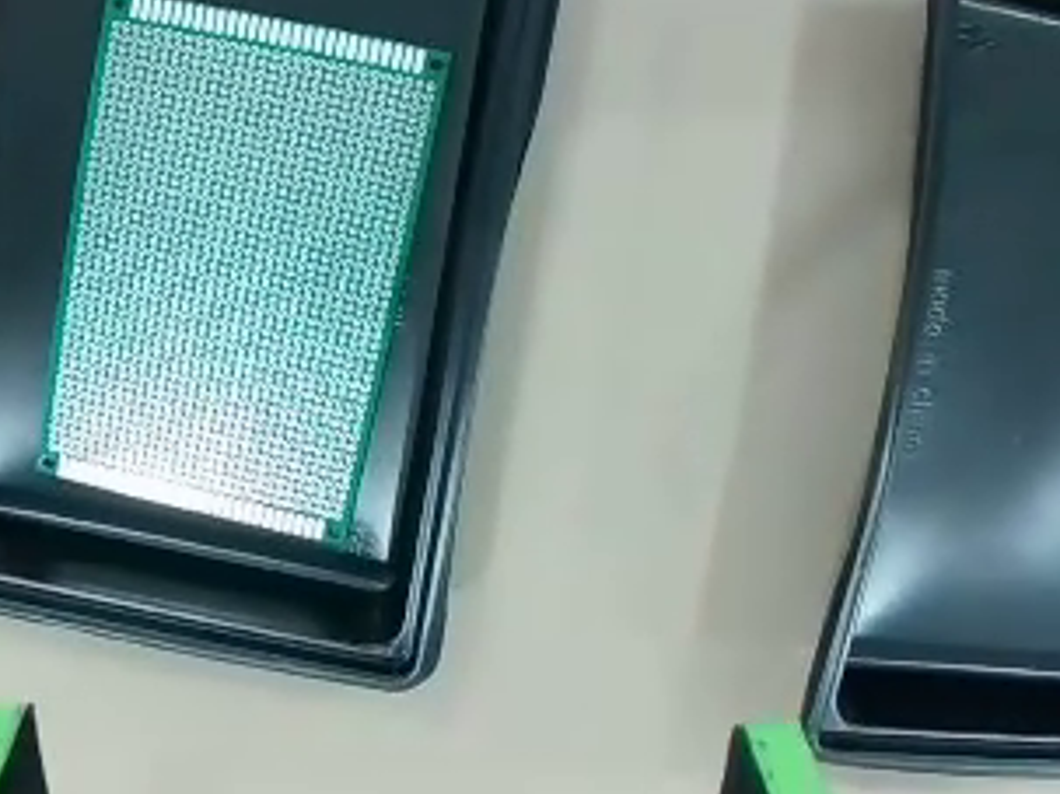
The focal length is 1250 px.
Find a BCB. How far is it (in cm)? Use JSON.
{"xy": [243, 271], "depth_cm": 28.8}
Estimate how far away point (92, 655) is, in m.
0.321
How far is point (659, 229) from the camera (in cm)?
27.6
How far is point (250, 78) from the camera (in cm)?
27.6
